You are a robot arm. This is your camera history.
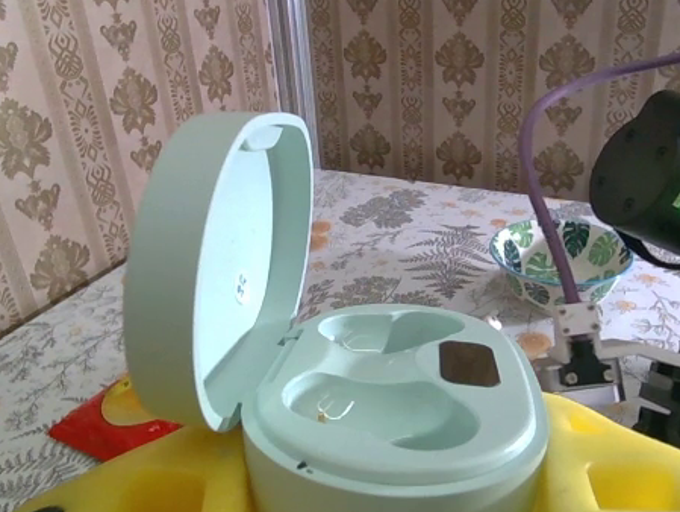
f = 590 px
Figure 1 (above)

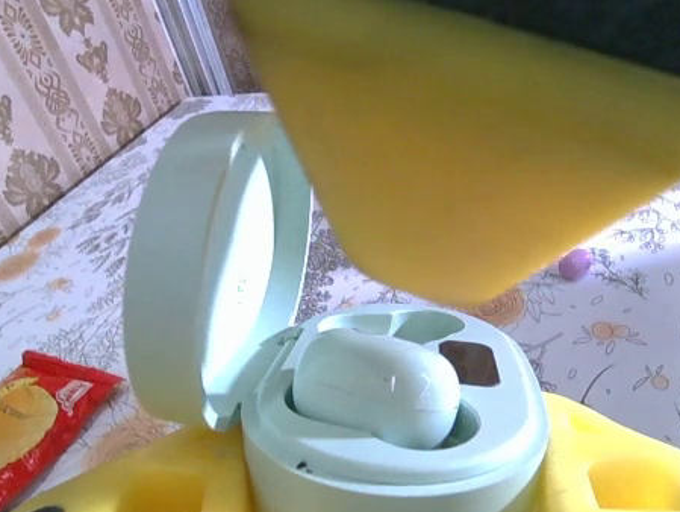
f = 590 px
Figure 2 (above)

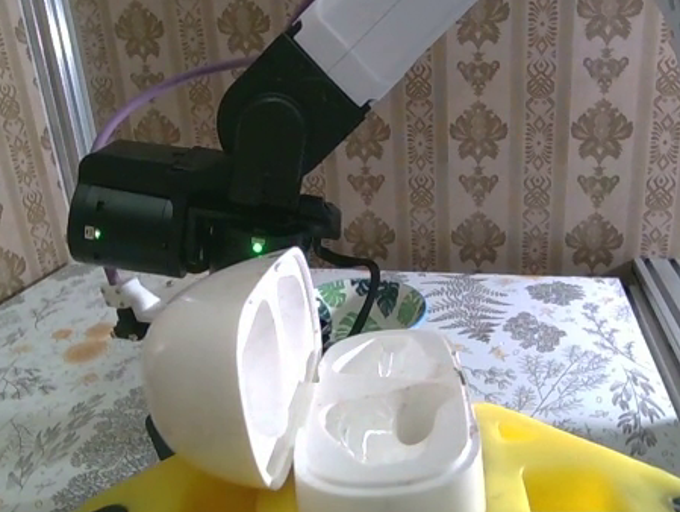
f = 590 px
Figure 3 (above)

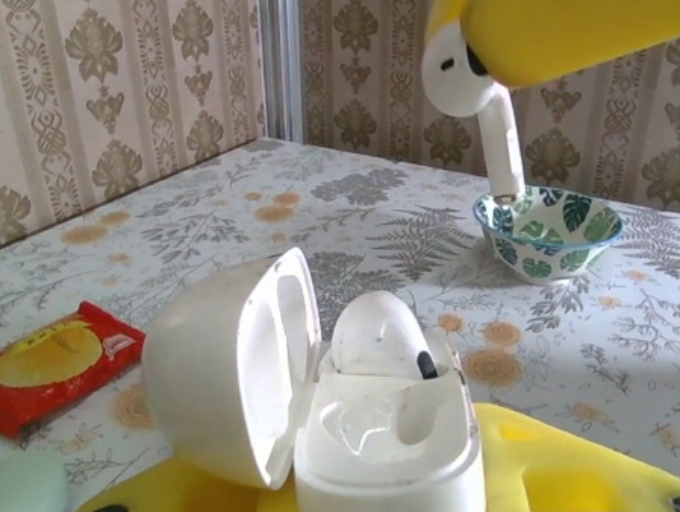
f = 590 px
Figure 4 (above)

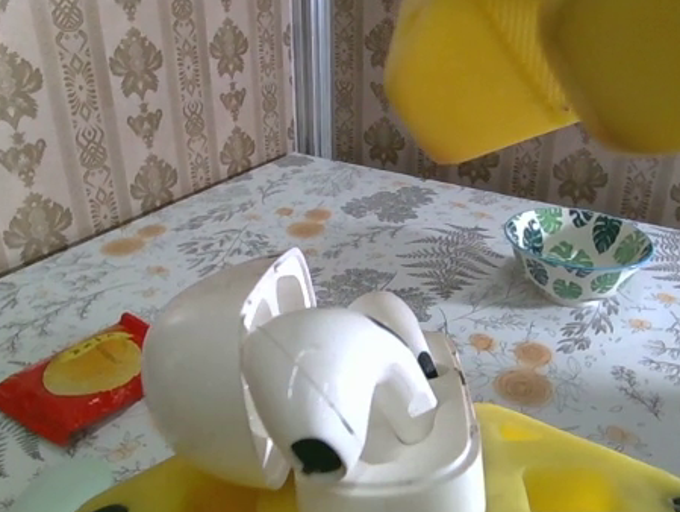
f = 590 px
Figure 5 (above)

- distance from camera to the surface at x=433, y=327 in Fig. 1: 0.103 m
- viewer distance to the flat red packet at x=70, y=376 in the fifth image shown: 0.397 m
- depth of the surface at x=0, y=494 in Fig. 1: 0.403 m
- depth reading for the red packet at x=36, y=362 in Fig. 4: 0.388 m
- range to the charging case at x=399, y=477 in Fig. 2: 0.065 m
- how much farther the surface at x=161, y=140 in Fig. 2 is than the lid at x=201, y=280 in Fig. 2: 0.611 m
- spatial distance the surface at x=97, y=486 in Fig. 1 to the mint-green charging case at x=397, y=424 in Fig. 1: 0.036 m
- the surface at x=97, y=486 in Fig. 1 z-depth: 0.072 m
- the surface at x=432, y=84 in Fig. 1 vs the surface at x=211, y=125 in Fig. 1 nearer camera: The surface at x=211, y=125 in Fig. 1
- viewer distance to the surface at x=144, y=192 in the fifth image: 0.682 m
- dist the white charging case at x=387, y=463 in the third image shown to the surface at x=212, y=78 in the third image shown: 0.748 m
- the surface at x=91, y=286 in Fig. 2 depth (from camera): 0.473 m
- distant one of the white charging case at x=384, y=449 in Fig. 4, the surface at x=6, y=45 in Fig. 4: The surface at x=6, y=45 in Fig. 4
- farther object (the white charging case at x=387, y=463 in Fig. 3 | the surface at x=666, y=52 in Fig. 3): The surface at x=666, y=52 in Fig. 3
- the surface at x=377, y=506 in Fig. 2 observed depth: 0.064 m
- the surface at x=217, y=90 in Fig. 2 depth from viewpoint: 0.803 m
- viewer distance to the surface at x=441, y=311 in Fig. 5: 0.486 m
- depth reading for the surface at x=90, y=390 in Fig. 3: 0.539 m
